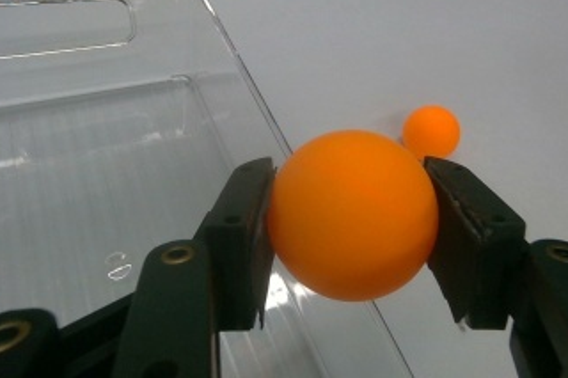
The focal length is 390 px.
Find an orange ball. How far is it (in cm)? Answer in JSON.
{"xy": [354, 212], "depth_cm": 6.9}
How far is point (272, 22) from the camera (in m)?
0.34
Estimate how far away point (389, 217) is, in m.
0.07
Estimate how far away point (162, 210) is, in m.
0.22
